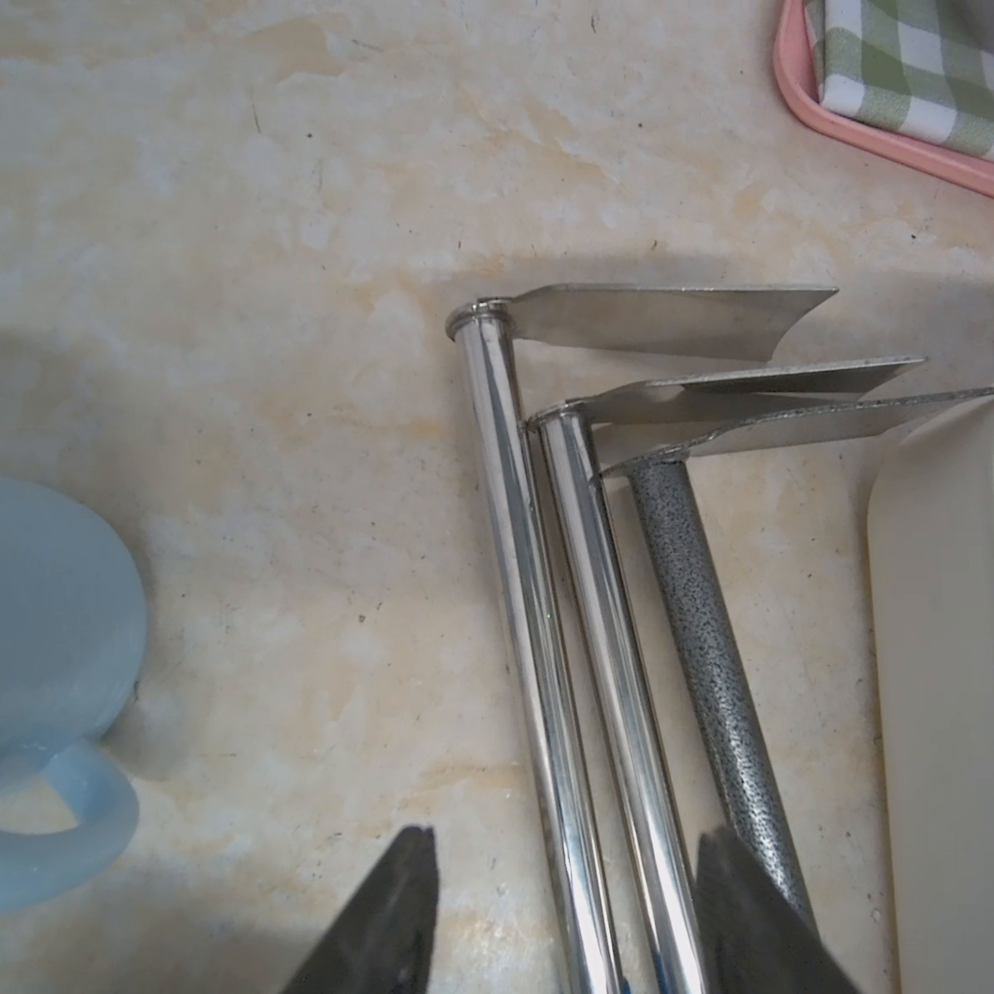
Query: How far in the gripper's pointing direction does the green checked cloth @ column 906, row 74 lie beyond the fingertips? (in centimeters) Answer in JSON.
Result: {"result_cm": 25.7}
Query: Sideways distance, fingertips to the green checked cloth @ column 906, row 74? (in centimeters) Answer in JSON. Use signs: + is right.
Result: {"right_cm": 16.9}
